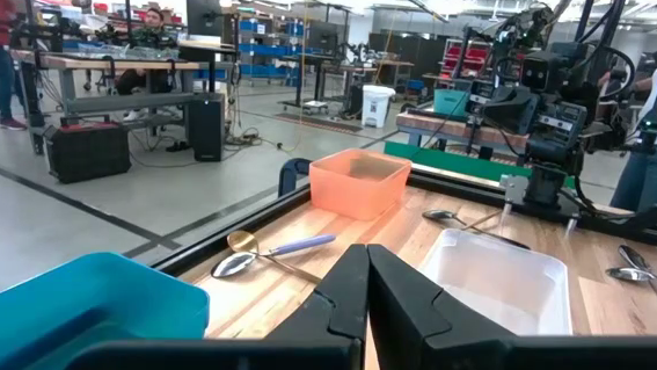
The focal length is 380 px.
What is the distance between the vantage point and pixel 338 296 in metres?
0.07

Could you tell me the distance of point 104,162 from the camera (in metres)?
3.01

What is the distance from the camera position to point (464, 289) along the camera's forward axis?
1.432ft

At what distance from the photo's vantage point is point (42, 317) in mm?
277

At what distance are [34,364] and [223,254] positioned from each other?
20.4 centimetres

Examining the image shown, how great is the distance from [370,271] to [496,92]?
1.838 ft

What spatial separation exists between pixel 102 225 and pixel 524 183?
2348mm

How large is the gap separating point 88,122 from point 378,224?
3.25m

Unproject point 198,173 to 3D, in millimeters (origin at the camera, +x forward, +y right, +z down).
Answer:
(3359, -1153, -101)

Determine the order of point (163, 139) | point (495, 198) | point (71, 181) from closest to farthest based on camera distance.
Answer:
point (495, 198) < point (71, 181) < point (163, 139)

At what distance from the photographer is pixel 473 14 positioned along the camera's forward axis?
4742mm

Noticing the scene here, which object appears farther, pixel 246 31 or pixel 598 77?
pixel 246 31

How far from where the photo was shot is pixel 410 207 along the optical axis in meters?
0.67

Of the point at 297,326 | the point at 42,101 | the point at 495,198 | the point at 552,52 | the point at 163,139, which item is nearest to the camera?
the point at 297,326

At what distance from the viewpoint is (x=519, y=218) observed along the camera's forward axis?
2.170 feet

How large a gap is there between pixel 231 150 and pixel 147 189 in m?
1.34

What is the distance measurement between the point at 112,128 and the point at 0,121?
6.166 feet

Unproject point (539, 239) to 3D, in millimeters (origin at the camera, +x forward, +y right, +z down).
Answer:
(588, 337, 87)

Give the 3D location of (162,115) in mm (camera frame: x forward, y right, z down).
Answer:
(3986, -1743, -730)

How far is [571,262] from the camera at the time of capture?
0.52m

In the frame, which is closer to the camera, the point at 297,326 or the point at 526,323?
the point at 297,326

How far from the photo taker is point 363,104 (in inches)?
219.21
